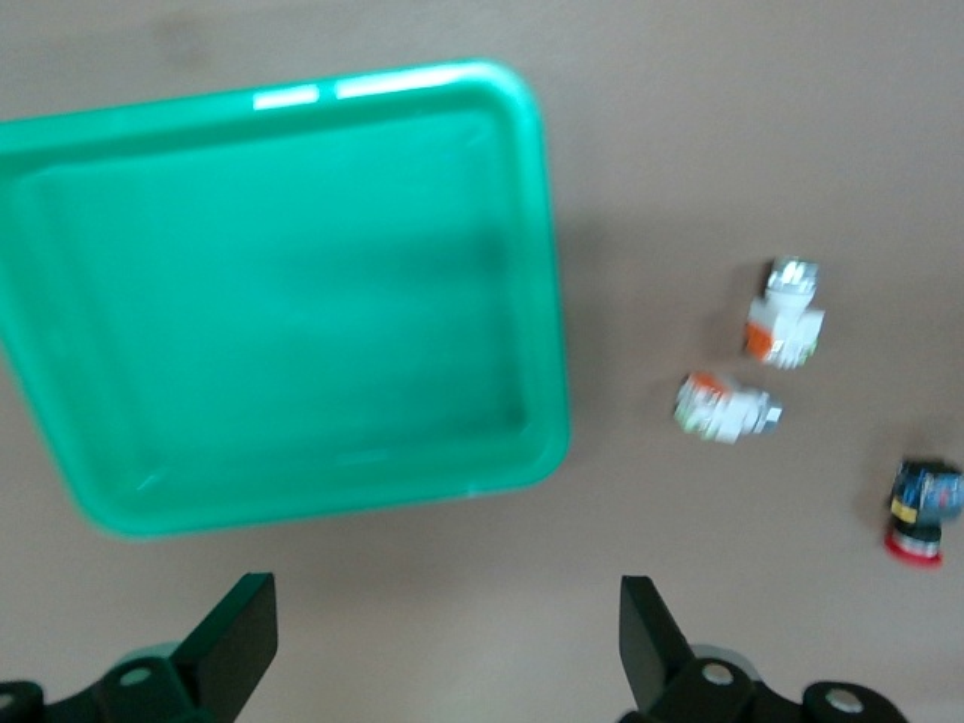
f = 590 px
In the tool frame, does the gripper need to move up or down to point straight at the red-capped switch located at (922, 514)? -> You'd move down.
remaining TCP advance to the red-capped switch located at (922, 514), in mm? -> 271 millimetres in the pointing direction.
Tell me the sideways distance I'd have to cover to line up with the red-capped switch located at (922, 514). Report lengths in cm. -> Around 34.2 centimetres right.
